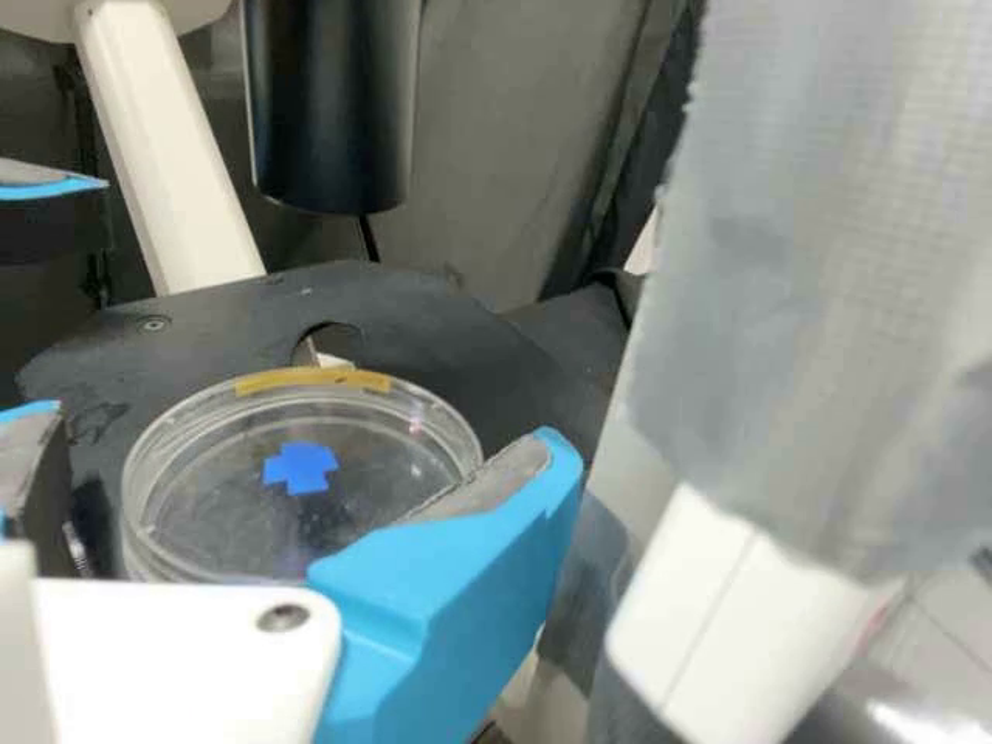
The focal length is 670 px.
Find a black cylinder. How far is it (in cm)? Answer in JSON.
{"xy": [327, 126], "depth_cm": 18.1}
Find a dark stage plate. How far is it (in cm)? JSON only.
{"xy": [465, 351], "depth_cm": 29.1}
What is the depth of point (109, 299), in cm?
91.8
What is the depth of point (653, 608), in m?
0.075
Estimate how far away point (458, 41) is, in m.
0.886
